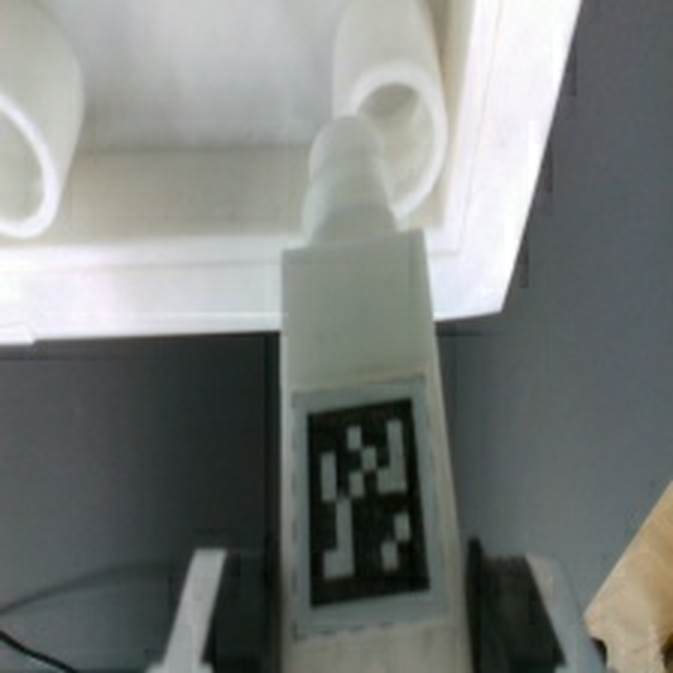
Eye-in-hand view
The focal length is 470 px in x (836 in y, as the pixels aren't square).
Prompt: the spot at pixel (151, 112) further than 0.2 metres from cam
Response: No

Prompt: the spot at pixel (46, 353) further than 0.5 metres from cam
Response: No

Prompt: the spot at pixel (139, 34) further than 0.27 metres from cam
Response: No

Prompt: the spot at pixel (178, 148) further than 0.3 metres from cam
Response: No

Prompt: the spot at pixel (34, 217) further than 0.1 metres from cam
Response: Yes

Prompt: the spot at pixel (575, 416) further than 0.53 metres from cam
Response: No

